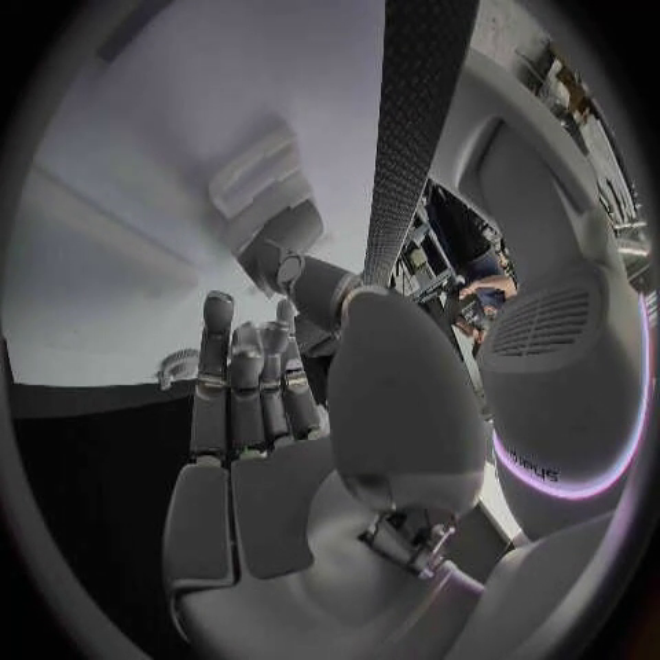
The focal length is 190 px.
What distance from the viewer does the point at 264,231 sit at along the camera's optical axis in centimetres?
12.5

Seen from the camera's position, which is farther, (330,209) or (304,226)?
(330,209)

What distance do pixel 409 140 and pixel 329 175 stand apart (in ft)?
0.281

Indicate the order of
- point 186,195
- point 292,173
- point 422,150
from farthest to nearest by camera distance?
1. point 422,150
2. point 292,173
3. point 186,195

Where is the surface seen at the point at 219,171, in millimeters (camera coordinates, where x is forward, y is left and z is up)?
(80, 62, 73)

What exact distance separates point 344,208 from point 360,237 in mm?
70

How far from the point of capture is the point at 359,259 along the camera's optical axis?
28.9 centimetres

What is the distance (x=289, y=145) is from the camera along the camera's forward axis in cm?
8.8

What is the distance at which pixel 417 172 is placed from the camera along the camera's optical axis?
171mm

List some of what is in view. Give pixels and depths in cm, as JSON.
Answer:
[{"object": "pale raised block", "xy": [261, 171], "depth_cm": 9.3}]

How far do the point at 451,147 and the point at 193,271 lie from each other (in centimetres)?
38.2

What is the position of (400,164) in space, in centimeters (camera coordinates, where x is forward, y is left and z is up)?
(15.0, -7.6, 13.5)

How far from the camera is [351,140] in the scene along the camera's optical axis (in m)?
0.107

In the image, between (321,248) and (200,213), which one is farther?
(321,248)

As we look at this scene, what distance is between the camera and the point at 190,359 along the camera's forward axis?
214 millimetres

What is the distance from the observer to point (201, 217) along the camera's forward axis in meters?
0.095

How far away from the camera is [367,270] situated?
365 mm

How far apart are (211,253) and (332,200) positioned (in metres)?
0.110
